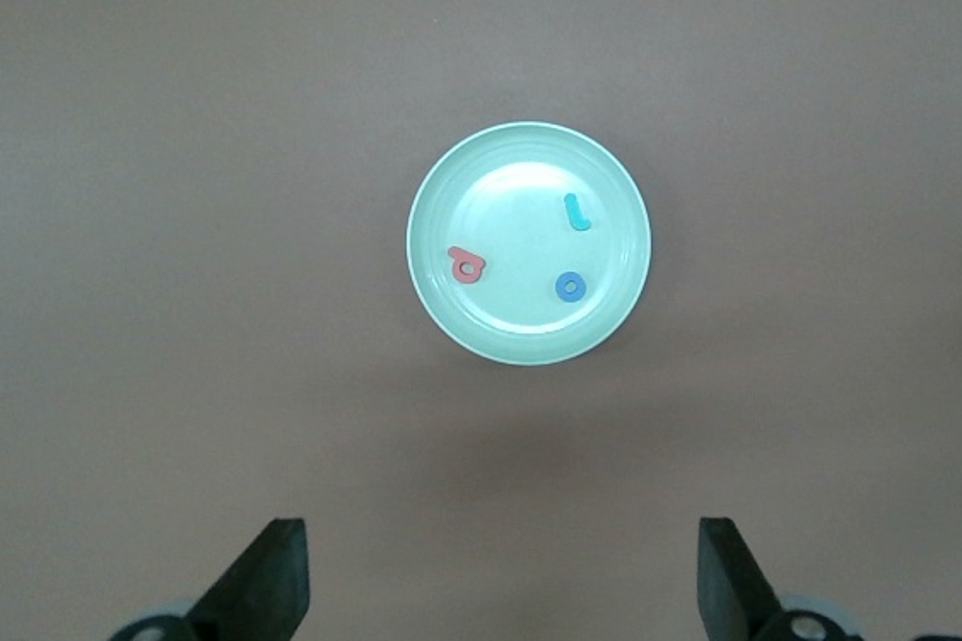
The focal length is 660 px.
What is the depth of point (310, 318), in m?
0.57
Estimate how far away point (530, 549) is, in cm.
59.2
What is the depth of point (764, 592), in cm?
11.7
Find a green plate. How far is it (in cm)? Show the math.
Position in the image: (528, 245)
Endpoints: (443, 158), (614, 329)
Size in pixels = sqrt((614 - 443)^2 + (329 - 158)^2) = 242 px
Actual size: about 19.6 cm
Distance from the camera = focal length * actual size / size in pixels = 660 * 19.6 / 242 = 53.5 cm
